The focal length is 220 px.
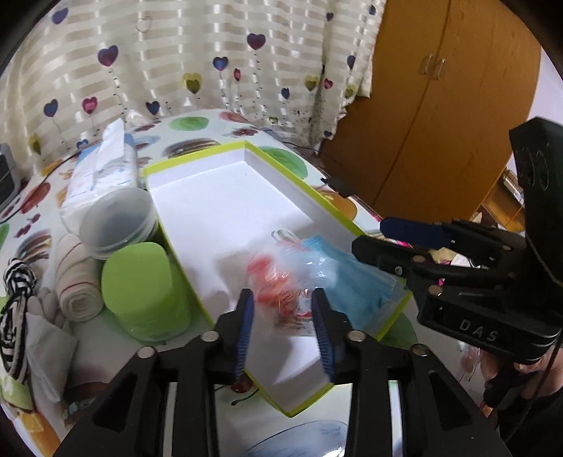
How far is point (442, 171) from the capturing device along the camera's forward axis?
0.631 meters

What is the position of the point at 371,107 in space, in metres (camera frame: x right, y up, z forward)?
(0.388, 0.563, 0.746)

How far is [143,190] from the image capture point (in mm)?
150

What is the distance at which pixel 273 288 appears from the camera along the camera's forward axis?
132mm

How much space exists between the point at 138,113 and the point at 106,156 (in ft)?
1.592

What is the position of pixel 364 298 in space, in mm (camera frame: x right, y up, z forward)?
(62, -44, 148)

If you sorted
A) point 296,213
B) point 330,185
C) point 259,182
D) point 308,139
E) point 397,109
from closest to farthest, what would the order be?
point 296,213, point 259,182, point 330,185, point 397,109, point 308,139

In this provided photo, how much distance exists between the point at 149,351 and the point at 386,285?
0.528ft

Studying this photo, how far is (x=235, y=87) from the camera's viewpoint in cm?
56.0

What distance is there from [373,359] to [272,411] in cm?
10.3

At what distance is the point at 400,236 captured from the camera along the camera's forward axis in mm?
151

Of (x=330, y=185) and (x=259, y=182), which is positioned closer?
(x=259, y=182)

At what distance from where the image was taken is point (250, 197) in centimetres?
25.3

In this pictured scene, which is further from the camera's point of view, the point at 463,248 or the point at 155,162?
the point at 155,162

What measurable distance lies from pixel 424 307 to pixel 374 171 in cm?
94.7

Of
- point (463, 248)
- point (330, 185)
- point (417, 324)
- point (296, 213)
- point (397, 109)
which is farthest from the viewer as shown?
point (397, 109)

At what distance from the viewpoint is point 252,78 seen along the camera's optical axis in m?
0.583

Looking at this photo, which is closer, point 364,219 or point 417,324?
point 417,324

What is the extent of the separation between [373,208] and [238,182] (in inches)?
34.19

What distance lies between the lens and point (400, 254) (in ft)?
0.360

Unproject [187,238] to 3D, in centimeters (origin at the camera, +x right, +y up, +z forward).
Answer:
(-9.1, 0.0, 19.8)

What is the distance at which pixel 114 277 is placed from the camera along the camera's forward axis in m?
0.098

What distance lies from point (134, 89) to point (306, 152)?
2.113 feet
